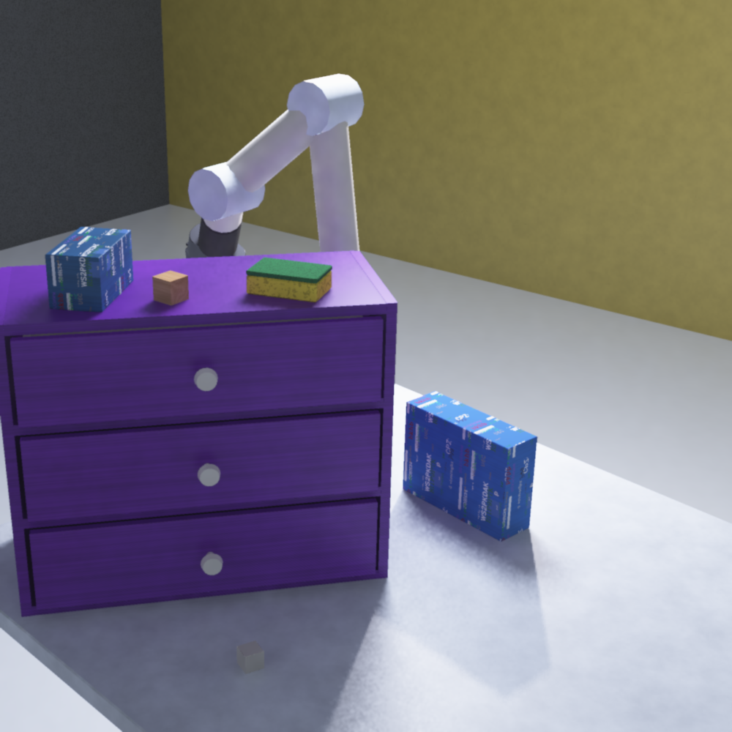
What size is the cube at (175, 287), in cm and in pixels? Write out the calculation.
Physical size ~ 4.2 cm
Edges: (153, 288), (188, 287)
Size in the image = sqrt((188 - 153)**2 + (288 - 287)**2) = 35 px
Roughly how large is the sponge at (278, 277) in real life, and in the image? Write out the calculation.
Physical size ~ 10.5 cm
Edges: (247, 274), (331, 284)
Size in the image = sqrt((331 - 247)**2 + (284 - 274)**2) = 85 px
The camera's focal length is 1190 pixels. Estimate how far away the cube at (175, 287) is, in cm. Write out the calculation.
Distance = focal length * physical size / size in the image = 1190 * 4.2 / 35 = 142.8 cm
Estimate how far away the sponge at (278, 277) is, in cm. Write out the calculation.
Distance = focal length * physical size / size in the image = 1190 * 10.5 / 85 = 147.0 cm
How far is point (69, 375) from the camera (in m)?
1.384
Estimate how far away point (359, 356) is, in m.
1.458
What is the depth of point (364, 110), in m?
5.512
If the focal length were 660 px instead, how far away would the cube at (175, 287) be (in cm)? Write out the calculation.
Distance = focal length * physical size / size in the image = 660 * 4.2 / 35 = 79.2 cm
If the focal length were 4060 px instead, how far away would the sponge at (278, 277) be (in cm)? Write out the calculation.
Distance = focal length * physical size / size in the image = 4060 * 10.5 / 85 = 501.5 cm
